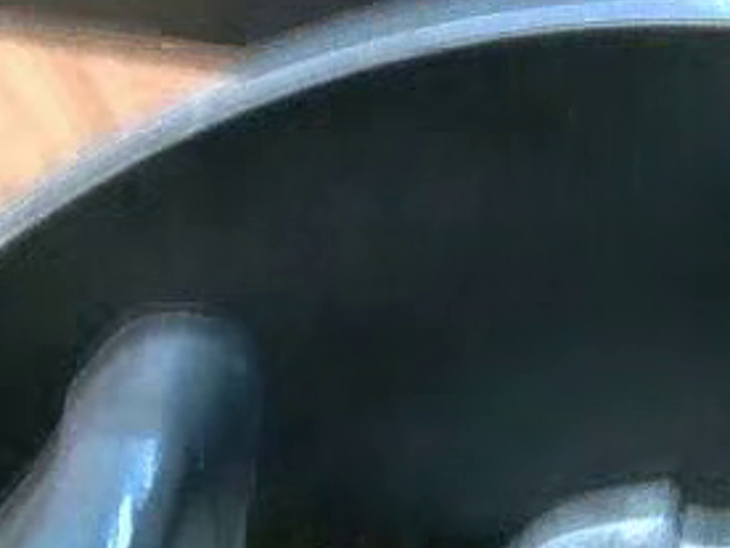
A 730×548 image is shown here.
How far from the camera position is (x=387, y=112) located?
20.7cm

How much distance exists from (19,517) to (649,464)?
246 millimetres

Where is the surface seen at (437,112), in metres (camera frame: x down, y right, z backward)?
(-0.031, 0.014, -0.208)

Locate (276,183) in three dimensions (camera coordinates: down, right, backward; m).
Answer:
(-0.018, -0.017, -0.215)

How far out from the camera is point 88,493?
0.070 meters

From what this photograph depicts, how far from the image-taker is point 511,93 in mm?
205

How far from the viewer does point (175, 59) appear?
517 millimetres

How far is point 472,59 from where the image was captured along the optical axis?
0.651 feet

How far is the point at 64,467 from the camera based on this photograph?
7.4cm

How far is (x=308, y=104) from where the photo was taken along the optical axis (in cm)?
20.3

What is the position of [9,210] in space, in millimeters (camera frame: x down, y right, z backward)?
(-12, -65, -202)

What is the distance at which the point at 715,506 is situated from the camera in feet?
0.966

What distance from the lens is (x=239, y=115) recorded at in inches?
7.93
